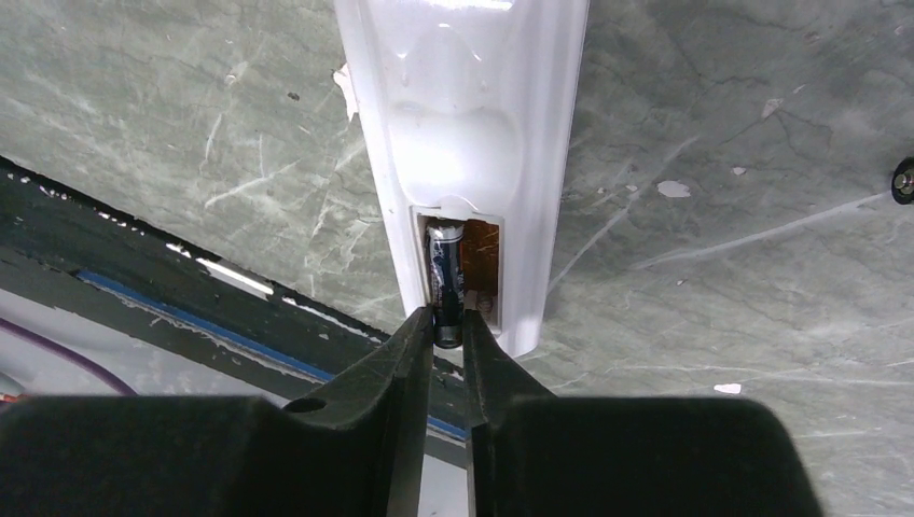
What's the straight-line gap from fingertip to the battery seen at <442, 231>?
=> My estimate: 3.3cm.
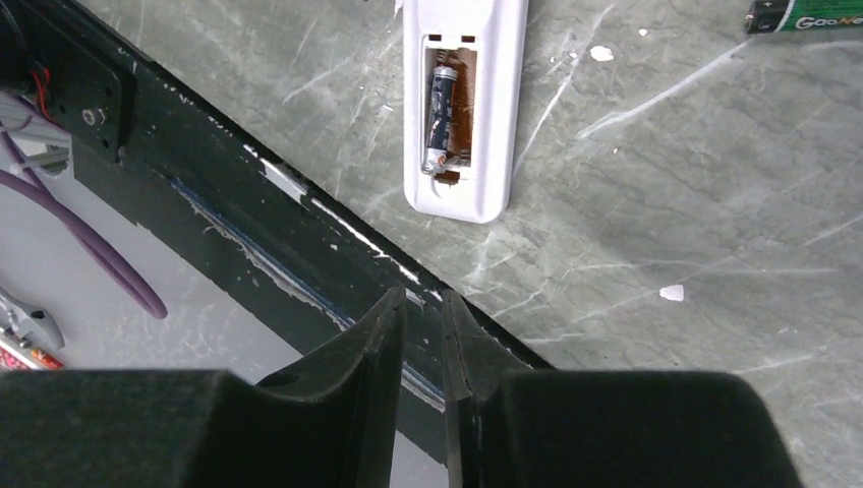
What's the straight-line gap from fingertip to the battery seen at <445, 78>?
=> My estimate: 8.8cm.
